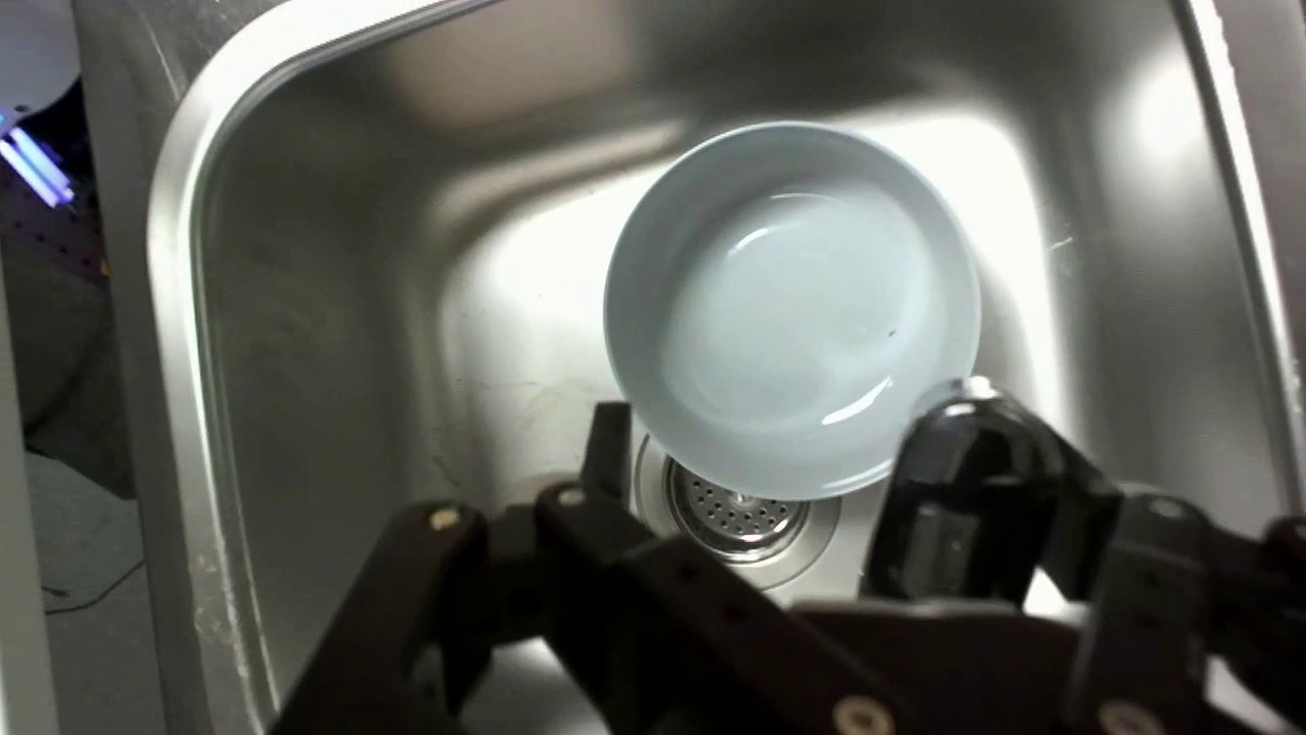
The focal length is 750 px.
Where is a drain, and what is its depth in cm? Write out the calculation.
Position in the image: (741, 516)
Opposite edges: (666, 500), (794, 541)
Apparent size = sqrt((794 - 666)^2 + (541 - 500)^2) = 134 px
Actual size: about 7.9 cm
Distance = focal length * actual size / apparent size = 750 * 7.9 / 134 = 44.2 cm
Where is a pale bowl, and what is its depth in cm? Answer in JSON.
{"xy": [795, 296], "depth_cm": 43.0}
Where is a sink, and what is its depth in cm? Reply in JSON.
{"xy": [171, 244], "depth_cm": 34.9}
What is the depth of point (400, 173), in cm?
43.5
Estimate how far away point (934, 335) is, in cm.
39.1
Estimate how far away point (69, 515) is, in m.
1.444
